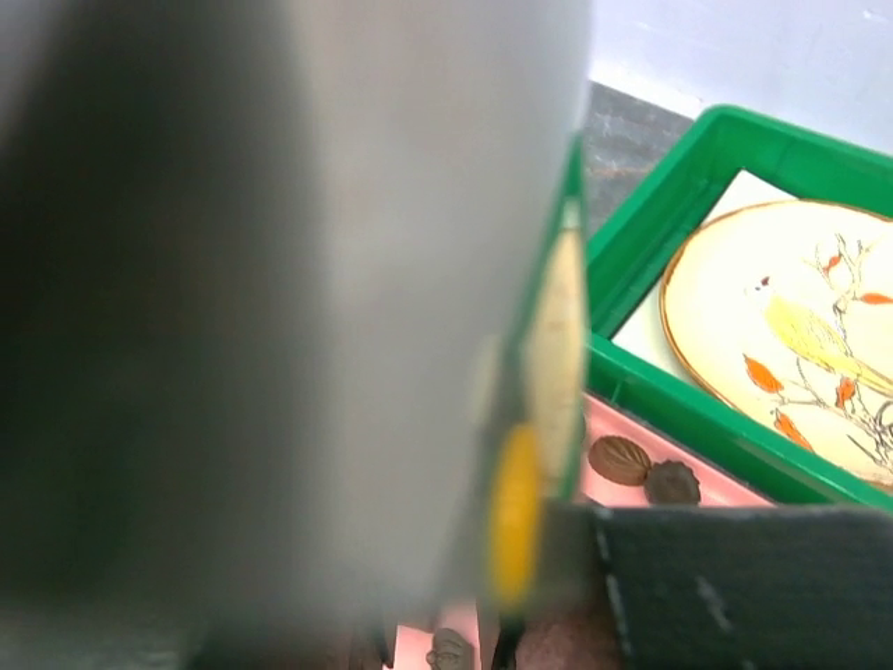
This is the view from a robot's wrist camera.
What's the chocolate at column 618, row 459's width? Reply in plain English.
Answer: Roughly 3.3 centimeters.
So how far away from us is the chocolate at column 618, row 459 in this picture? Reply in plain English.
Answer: It's 30.3 centimeters away.
